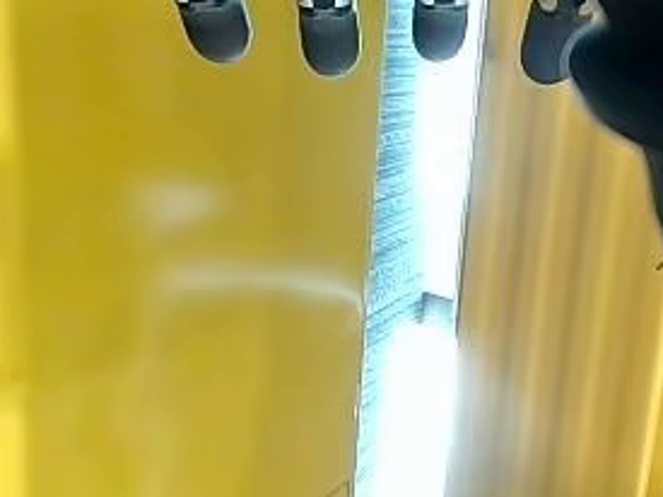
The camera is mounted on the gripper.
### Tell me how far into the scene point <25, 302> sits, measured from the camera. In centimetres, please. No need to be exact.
approx. 36 centimetres

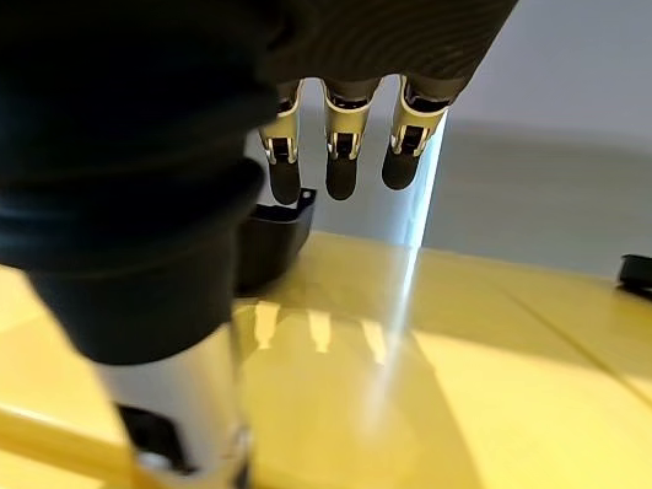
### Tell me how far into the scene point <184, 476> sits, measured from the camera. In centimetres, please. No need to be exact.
approx. 8 centimetres

